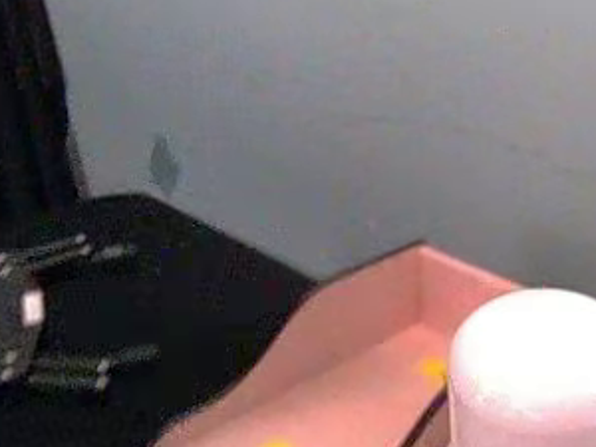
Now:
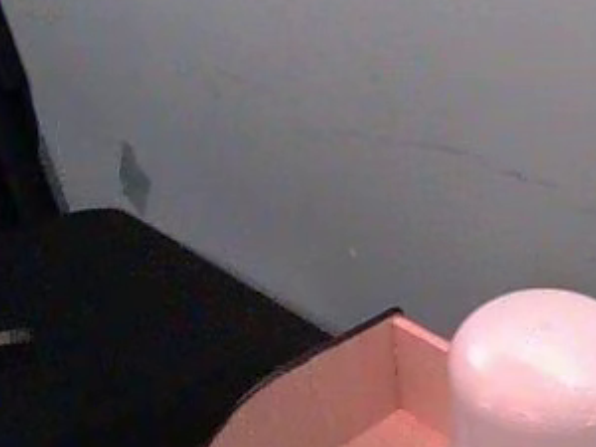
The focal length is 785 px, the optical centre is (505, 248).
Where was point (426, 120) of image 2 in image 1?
[440, 104]
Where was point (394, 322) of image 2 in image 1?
[420, 251]
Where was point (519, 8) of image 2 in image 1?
[520, 16]
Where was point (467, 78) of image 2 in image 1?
[476, 70]
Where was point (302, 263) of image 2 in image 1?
[323, 232]
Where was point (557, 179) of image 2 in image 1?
[545, 148]
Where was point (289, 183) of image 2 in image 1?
[316, 163]
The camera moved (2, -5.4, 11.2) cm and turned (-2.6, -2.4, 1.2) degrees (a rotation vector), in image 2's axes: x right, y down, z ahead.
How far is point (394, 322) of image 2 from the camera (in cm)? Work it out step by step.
Match in image 1: (420, 251)
Lens distortion: small
Corrected for the turn = (420, 251) rotated by (2.6, 2.4, -1.2) degrees = (453, 217)
Parallax in y = 217 - 322 = -105 px
Pixels from centre = 217 - 248 = -31 px
Depth = (focal length * move down - pixels from centre * move ahead) / parallax = (785 * (-5.4) - (-31) * 11.2) / (-105) = (-4239 - (-347.2)) / (-105) = -3891.8 / (-105) = 37.1 cm
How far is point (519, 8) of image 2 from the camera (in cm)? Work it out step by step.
Match in image 1: (520, 16)
Lens distortion: small
Corrected for the turn = (520, 16) rotated by (2.6, 2.4, -1.2) degrees = (548, -24)
Parallax in y = -24 - 8 = -32 px
Pixels from centre = -24 - 248 = -272 px
Depth = (focal length * move down - pixels from centre * move ahead) / parallax = (785 * (-5.4) - (-272) * 11.2) / (-32) = (-4239 - (-3046.4)) / (-32) = -1192.6 / (-32) = 37.3 cm
